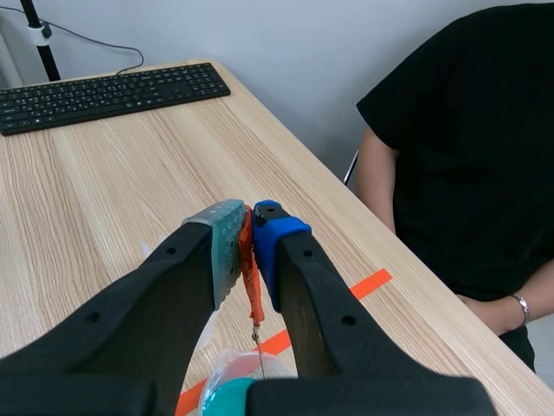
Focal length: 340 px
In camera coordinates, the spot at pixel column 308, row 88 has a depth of 87 centimeters.
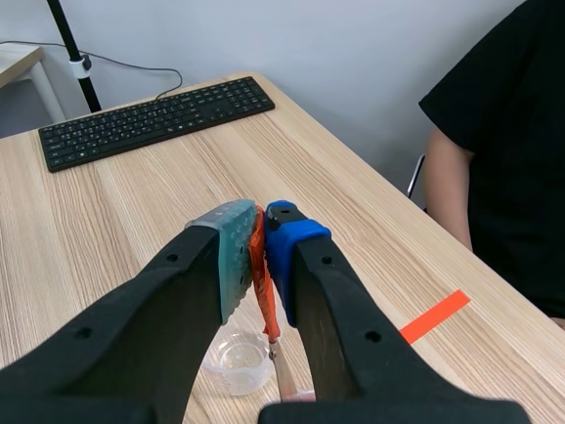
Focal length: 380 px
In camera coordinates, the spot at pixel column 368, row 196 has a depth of 61 centimeters.
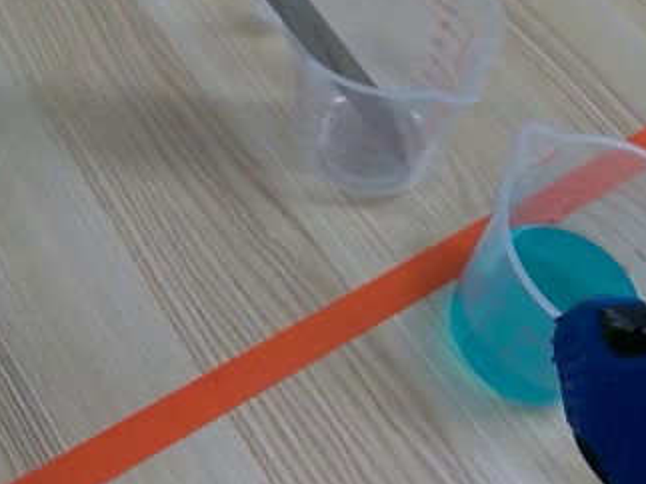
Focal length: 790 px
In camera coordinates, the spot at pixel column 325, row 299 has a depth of 37 centimeters.
